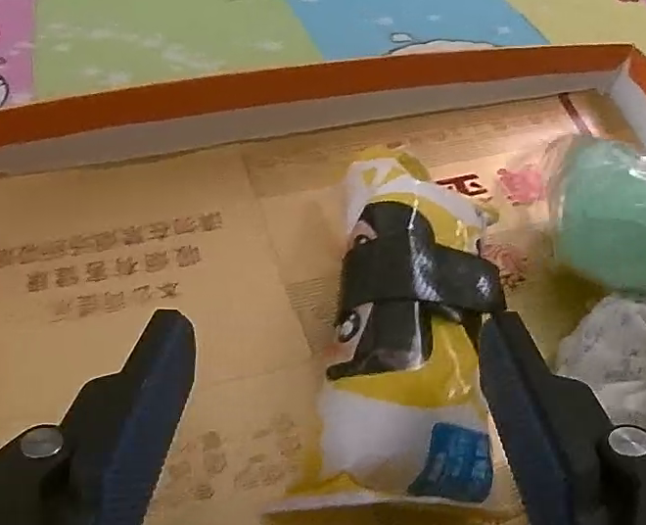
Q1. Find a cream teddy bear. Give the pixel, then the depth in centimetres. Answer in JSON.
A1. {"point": null, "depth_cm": null}

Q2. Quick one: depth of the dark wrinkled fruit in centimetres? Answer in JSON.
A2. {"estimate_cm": null}

